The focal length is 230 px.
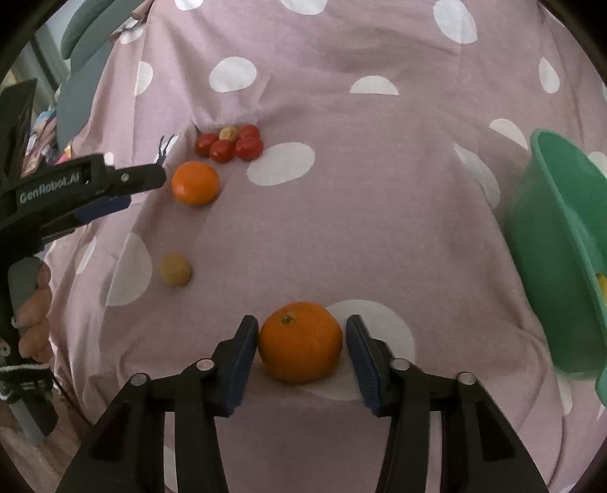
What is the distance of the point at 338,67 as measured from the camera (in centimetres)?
23.7

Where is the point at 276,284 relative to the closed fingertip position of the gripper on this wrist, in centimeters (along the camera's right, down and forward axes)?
(-1.8, -2.0, 2.6)

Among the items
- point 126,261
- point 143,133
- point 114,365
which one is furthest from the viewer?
point 143,133

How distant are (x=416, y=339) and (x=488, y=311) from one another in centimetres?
4.4

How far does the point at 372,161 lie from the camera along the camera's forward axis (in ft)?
0.634

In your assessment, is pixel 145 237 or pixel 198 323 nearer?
pixel 198 323

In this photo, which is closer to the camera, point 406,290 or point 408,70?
point 406,290

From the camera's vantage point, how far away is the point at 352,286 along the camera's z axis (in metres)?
0.143

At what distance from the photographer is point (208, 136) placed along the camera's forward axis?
0.242m

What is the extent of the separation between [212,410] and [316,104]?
0.285 metres

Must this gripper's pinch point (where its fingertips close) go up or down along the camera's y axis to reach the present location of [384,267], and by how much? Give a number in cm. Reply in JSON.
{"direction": "up", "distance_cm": 3.2}

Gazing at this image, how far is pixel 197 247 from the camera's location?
18.4cm

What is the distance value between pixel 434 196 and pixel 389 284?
2.96 inches

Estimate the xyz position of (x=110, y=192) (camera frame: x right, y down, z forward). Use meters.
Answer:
(-0.112, -0.039, 0.098)

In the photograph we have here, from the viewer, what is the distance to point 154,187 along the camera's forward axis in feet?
0.433

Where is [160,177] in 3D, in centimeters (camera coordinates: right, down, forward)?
(-9.8, -5.7, 13.3)

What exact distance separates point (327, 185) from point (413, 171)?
0.245ft

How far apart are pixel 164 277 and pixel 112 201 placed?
0.086 m

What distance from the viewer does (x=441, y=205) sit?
5.52 inches

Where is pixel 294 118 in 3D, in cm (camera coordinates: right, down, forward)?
(-0.9, -16.4, 23.8)

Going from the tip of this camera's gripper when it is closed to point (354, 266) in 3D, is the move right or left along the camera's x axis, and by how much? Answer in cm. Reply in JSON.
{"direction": "right", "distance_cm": 3.3}

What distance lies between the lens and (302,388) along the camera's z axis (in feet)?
0.333

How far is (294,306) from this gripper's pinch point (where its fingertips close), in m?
0.022

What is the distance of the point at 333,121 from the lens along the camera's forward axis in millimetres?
228

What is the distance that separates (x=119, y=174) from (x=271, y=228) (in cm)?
11.8

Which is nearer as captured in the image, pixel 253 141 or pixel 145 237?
pixel 145 237

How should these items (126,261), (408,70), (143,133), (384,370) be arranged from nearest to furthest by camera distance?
(384,370) → (126,261) → (408,70) → (143,133)
